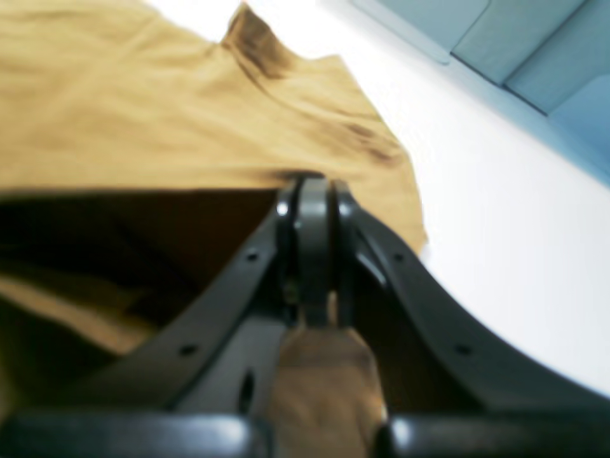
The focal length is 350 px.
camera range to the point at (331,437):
17.8 cm
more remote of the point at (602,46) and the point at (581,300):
the point at (602,46)
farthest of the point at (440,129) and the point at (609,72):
the point at (609,72)
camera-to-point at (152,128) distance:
23.2 cm
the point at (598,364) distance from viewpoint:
30.0 cm
